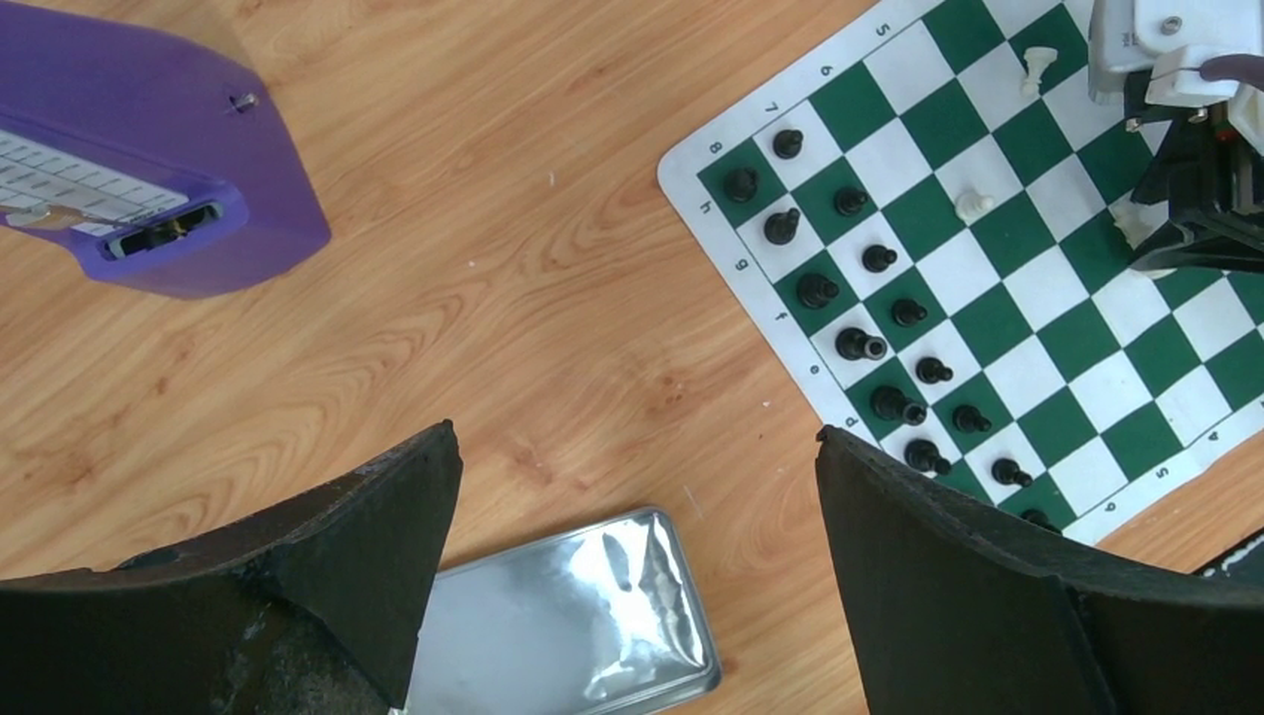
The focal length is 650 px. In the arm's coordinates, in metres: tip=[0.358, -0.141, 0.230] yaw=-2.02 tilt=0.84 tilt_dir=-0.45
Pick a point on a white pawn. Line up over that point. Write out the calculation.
White pawn: pixel (1042, 55)
Where the gripper would land: (636, 374)
Gap right in the image ≈ 0.215 m
Gap up in the image ≈ 0.177 m
Image right, in the arm's axes = (cos(yaw), sin(yaw)) = (cos(-2.02), sin(-2.02)) = (-0.434, -0.901)
Image up, in the arm's axes = (-sin(yaw), cos(yaw)) = (0.901, -0.434)
Move = gap right × image right + gap up × image up = 0.215 × (-0.434, -0.901) + 0.177 × (0.901, -0.434) = (0.066, -0.271) m
Target = tip + move = (0.358, -0.141) + (0.066, -0.271) = (0.424, -0.412) m
Distance to move = √(0.066² + (-0.271)²) = 0.279 m
Lined up before the move (within 0.02 m)? 0.279 ≥ 0.02, so no
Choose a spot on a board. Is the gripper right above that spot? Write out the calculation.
Board: pixel (1103, 358)
Where the gripper would land: (636, 374)
Gap right in the image ≈ 0.273 m
Gap up in the image ≈ 0.014 m
Image right, in the arm's axes = (cos(yaw), sin(yaw)) = (cos(-2.02), sin(-2.02)) = (-0.434, -0.901)
Image up, in the arm's axes = (-sin(yaw), cos(yaw)) = (0.901, -0.434)
Move = gap right × image right + gap up × image up = 0.273 × (-0.434, -0.901) + 0.014 × (0.901, -0.434) = (-0.106, -0.252) m
Target = tip + move = (0.358, -0.141) + (-0.106, -0.252) = (0.252, -0.393) m
Distance to move = √((-0.106)² + (-0.252)²) = 0.273 m
Lined up (within 0.02 m)? 0.273 ≥ 0.02, so no
